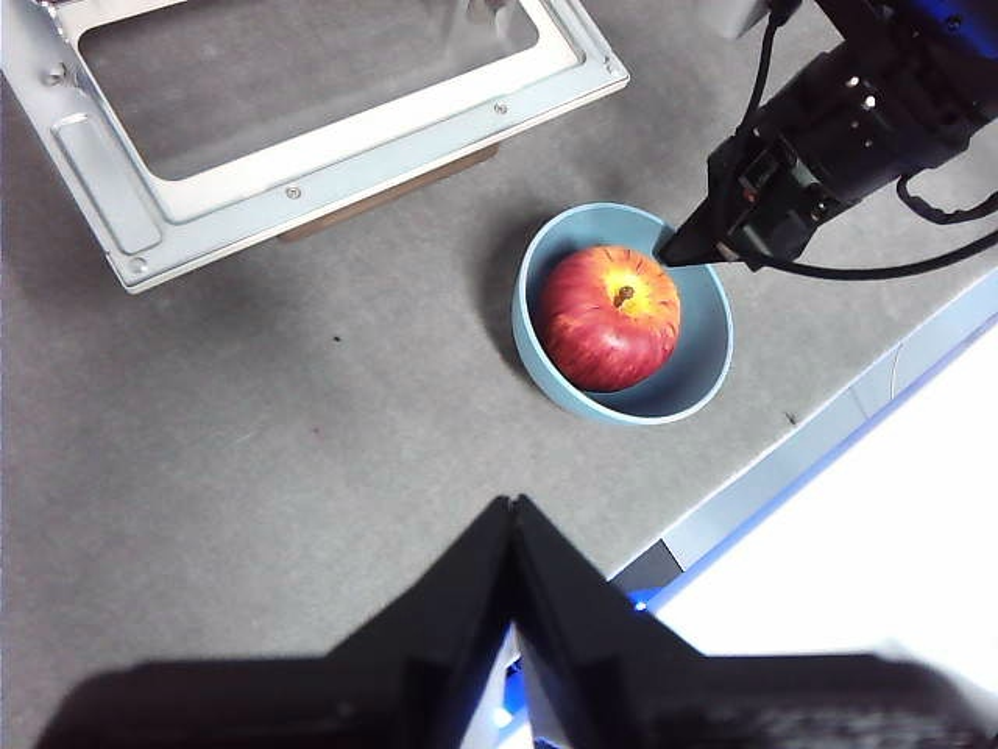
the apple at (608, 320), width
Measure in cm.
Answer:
7.2 cm.
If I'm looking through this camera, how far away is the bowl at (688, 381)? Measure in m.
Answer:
0.378 m.
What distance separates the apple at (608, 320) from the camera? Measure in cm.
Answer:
34.6 cm.
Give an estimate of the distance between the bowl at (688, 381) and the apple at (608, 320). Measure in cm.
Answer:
6.4 cm.
